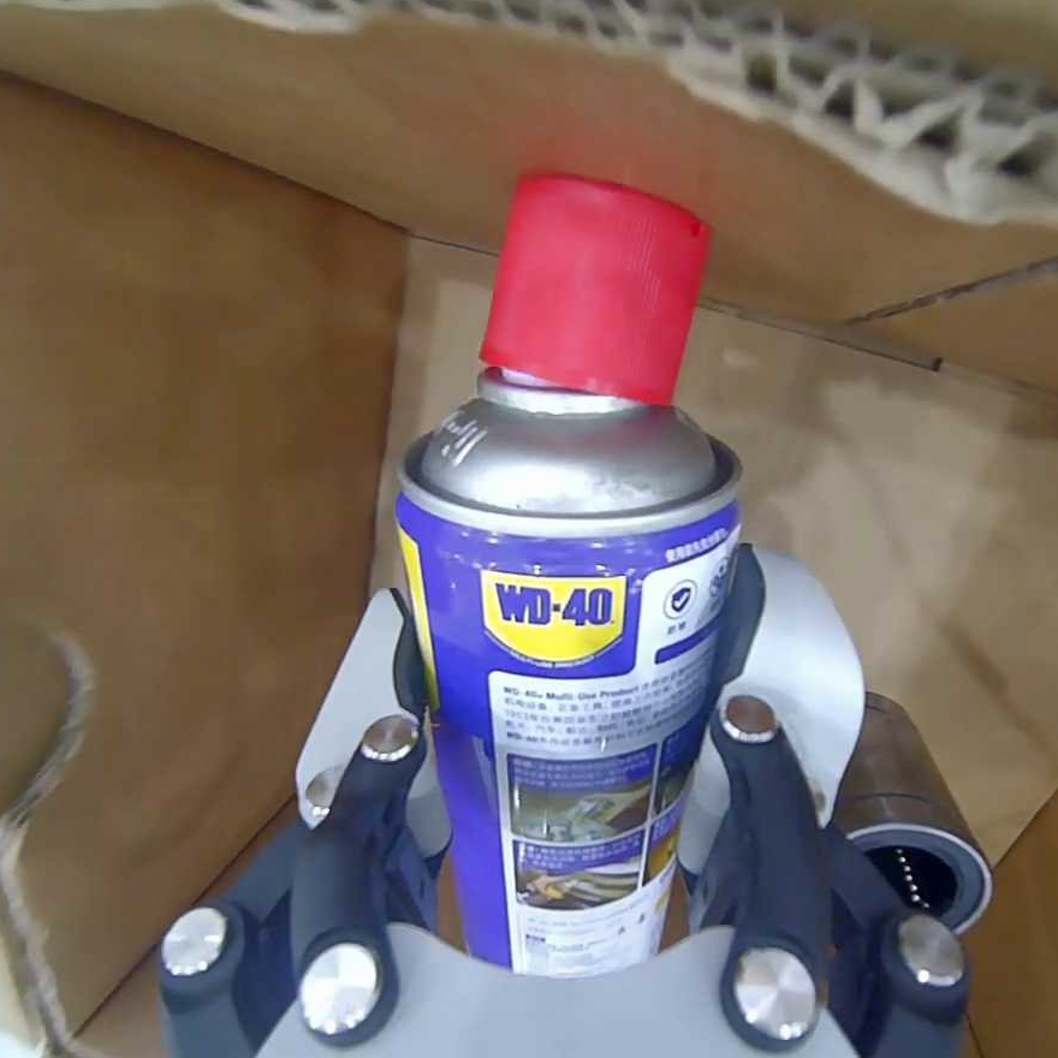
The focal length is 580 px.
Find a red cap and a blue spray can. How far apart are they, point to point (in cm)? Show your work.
Red cap: at (593, 286), depth ≈ 7.9 cm
Blue spray can: at (568, 657), depth ≈ 8.8 cm
Offset across the image ≈ 5.3 cm
Depth offset = 8.8 - 7.9 = 0.9 cm
Total distance = sqrt(offset across the image^2 + depth offset^2) = sqrt(5.3^2 + 0.9^2) = 5.4 cm
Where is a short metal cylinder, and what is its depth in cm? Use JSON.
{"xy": [911, 813], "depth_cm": 15.4}
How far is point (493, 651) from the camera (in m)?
0.090
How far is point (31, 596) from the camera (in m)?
0.101
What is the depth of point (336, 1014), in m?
0.052
